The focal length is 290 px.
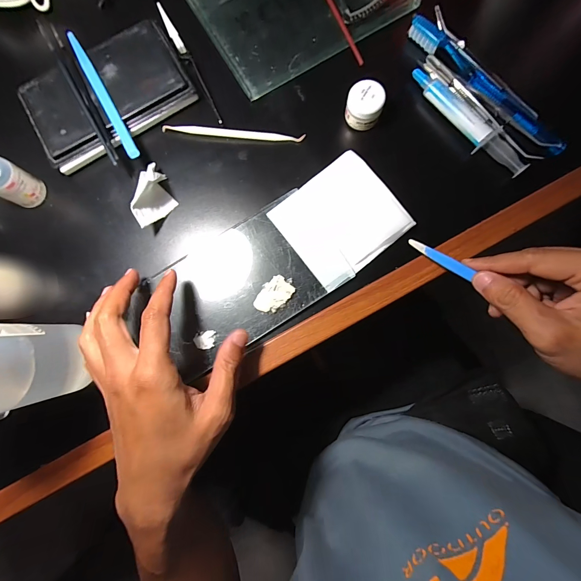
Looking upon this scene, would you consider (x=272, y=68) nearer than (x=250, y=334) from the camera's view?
No

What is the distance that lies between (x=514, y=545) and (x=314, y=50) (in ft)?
1.445

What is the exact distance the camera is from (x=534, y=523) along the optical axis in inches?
8.04

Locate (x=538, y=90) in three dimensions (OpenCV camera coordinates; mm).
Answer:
(341, -275, 402)

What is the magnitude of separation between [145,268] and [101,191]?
9.5 centimetres

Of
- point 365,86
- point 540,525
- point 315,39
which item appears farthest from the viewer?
point 315,39

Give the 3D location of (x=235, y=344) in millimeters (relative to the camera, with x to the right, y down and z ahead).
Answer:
(-44, 43, 231)

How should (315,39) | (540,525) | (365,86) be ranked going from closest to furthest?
(540,525) < (365,86) < (315,39)

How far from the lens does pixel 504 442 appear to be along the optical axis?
0.375 meters

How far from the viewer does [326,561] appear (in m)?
0.291

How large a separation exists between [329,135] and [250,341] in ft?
0.700

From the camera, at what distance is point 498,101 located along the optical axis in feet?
0.920

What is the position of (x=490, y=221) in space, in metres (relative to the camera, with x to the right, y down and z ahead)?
(0.186, -0.064, 0.272)

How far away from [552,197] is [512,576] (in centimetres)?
29.6

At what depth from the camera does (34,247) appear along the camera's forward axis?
288 millimetres

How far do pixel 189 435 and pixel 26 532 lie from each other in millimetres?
1575

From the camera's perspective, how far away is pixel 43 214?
294 mm

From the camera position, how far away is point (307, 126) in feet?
0.947

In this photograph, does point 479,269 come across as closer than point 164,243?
Yes

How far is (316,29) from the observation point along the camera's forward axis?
0.292 meters

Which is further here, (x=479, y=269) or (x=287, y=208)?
(x=287, y=208)

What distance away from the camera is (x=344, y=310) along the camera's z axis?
0.265 m

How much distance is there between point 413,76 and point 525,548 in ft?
1.277
